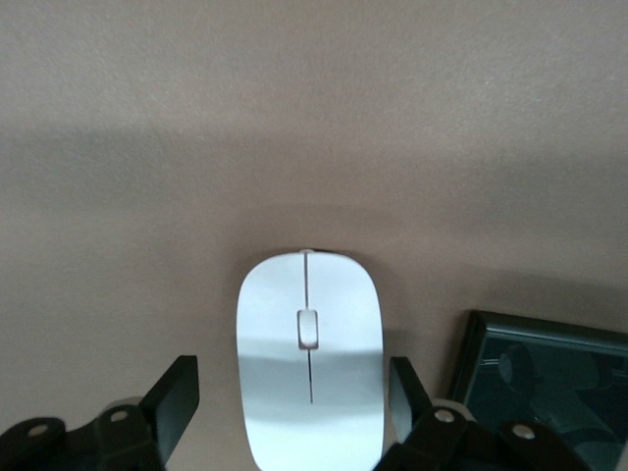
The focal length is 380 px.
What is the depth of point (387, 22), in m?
0.133
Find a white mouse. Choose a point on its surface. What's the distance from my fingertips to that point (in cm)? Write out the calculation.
Where the fingertips would meet: pixel (293, 383), depth ≈ 16.4 cm
White mouse: pixel (310, 343), depth ≈ 14.2 cm
Ahead = object depth - fingertip depth = 14.2 - 16.4 = -2.2 cm
Right of the fingertips ≈ 0.8 cm
Down from the fingertips ≈ -2.3 cm
Total distance = sqrt(ahead^2 + right^2 + down^2) = sqrt((-2.2)^2 + 0.8^2 + (-2.3)^2) = 3.3 cm
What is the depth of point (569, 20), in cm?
13.0
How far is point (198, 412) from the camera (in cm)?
17.8
